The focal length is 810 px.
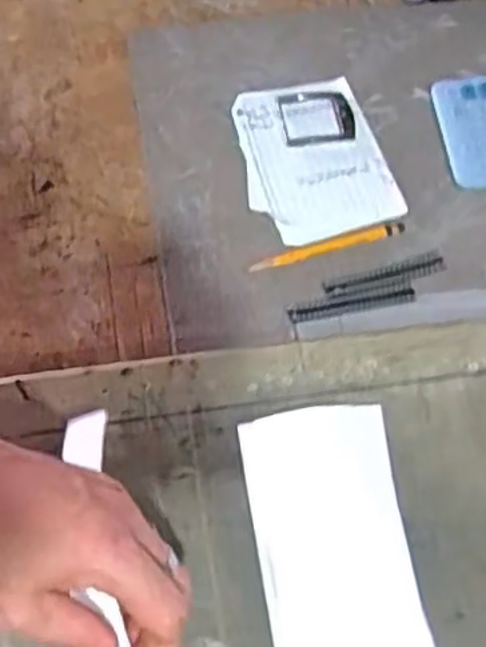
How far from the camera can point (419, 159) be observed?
621 millimetres

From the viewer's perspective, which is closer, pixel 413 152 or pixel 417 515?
pixel 417 515

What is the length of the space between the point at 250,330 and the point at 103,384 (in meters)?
0.110

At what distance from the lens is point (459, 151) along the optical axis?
24.40 inches

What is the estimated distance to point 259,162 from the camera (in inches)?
23.86

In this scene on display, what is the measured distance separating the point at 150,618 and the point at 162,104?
15.34 inches

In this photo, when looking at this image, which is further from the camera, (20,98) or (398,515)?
(20,98)

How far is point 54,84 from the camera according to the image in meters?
0.610

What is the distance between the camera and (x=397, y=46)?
66.1 cm

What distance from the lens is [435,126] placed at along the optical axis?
635mm

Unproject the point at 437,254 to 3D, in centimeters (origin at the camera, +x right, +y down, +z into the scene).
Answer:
(13.8, -5.1, 59.2)

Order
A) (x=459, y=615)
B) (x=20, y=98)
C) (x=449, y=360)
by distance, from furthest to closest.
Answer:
(x=20, y=98) → (x=449, y=360) → (x=459, y=615)

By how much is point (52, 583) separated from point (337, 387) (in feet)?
0.762

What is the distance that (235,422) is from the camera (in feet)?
1.663

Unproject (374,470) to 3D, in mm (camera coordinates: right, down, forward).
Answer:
(78, 87, 503)

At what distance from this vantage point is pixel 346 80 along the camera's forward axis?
0.637m

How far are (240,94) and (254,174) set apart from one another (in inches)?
2.79

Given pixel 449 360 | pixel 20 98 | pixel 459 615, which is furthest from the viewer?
pixel 20 98

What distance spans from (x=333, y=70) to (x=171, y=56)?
13.0 centimetres

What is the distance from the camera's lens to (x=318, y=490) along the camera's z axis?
1.613 ft

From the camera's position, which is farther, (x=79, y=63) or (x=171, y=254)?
(x=79, y=63)

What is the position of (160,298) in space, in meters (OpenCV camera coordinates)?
(-0.058, -0.019, 0.556)

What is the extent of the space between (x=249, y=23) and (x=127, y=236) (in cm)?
22.8
